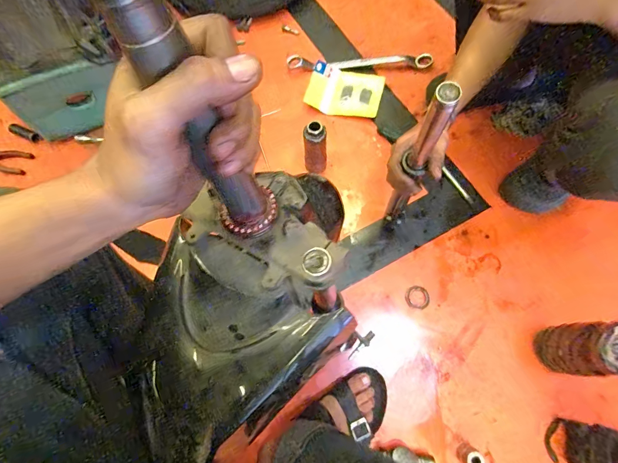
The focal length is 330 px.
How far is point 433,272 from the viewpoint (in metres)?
0.740

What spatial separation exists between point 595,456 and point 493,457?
0.159 meters

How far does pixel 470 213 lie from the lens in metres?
0.789

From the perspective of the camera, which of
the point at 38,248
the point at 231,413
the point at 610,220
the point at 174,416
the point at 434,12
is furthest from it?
the point at 434,12

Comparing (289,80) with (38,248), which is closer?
(38,248)

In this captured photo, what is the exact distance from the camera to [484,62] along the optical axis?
20.81 inches

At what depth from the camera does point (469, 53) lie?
544mm

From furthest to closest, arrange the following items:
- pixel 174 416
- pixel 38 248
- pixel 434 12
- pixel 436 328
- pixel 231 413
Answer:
pixel 434 12, pixel 436 328, pixel 174 416, pixel 231 413, pixel 38 248

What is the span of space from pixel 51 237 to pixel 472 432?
0.744 m

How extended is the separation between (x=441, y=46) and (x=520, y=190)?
513 mm

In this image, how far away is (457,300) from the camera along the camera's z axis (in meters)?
0.721

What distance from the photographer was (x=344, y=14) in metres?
1.113

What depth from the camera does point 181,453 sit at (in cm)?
35.1

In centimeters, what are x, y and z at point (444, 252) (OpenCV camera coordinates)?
(31.0, 4.9, 75.7)

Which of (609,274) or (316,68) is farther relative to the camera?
(316,68)

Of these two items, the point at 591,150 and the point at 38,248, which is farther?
the point at 591,150

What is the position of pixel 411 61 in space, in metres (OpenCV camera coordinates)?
(0.294, -0.489, 0.954)

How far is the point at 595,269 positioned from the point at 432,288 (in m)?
0.388

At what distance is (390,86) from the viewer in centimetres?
96.7

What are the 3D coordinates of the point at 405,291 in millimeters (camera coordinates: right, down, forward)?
(211, 132, 725)

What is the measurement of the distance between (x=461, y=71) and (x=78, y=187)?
0.590 m

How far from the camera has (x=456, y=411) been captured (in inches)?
25.35

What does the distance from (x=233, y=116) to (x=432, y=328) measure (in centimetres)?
65.4
